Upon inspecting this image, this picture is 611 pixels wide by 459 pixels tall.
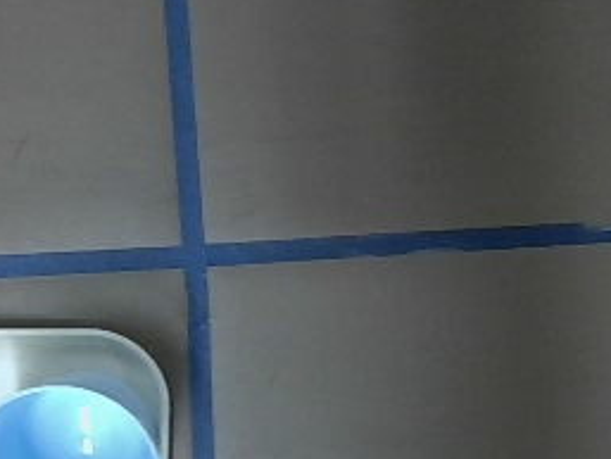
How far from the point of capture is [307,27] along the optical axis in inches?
19.00

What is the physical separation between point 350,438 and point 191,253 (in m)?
0.110

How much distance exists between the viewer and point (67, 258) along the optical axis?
0.482 m

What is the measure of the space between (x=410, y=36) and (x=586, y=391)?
0.181 meters

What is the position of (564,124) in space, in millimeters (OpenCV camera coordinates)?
(117, -47, 493)

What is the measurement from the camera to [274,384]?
492 mm

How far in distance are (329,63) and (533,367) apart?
0.166 m

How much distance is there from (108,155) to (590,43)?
0.218m

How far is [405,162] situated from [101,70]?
5.38 inches

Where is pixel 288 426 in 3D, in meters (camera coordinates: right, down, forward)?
(-0.007, 0.089, 0.494)

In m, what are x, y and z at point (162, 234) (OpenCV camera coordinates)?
(-0.062, 0.002, 0.484)

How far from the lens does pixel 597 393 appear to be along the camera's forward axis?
19.76 inches

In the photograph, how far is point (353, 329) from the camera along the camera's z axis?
0.493 meters

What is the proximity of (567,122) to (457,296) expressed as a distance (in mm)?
92

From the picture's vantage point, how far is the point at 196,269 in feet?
1.595

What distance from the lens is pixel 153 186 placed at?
483 millimetres

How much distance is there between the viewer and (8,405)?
41.3cm

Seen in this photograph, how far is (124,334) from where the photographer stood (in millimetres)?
486
